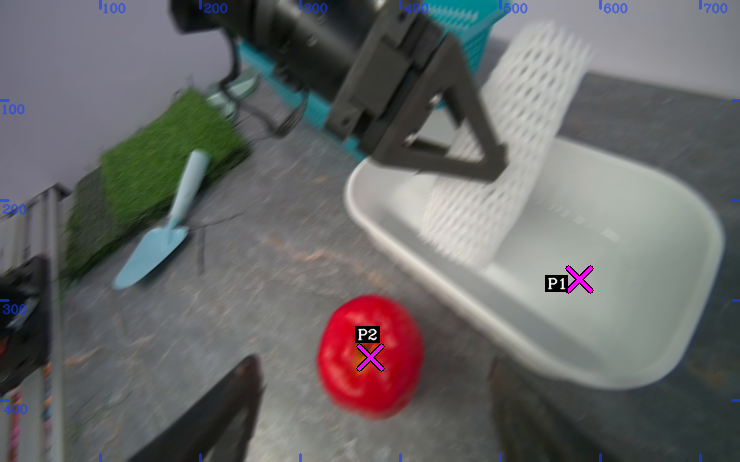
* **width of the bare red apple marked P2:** 0.06 m.
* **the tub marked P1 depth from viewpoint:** 0.21 m.
